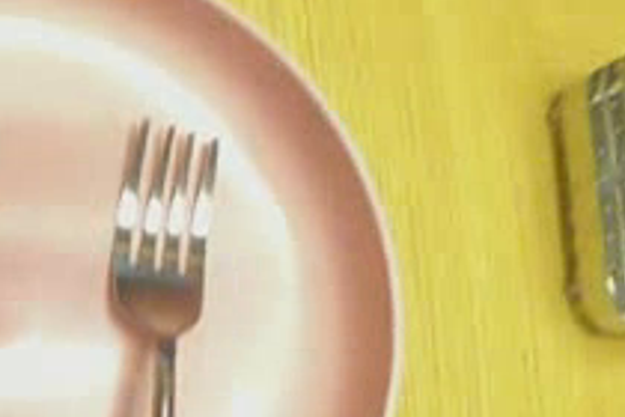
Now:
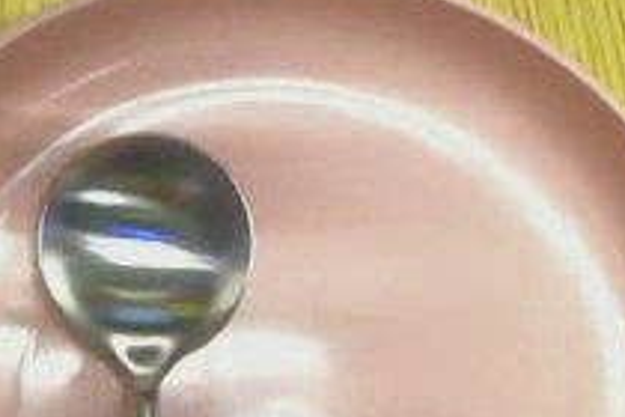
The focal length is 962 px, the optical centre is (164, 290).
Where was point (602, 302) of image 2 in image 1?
[263, 228]
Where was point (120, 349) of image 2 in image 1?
out of view
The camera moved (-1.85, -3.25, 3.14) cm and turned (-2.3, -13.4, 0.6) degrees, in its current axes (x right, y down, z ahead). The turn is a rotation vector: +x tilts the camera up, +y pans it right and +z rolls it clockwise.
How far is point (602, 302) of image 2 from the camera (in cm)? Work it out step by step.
Same point in image 1: (263, 228)
Lens distortion: too large to triangulate
Estimated depth: about 20.8 cm
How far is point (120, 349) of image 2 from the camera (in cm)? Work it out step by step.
Same point in image 1: out of view, so can't triangulate
Estimated depth: about 18.4 cm
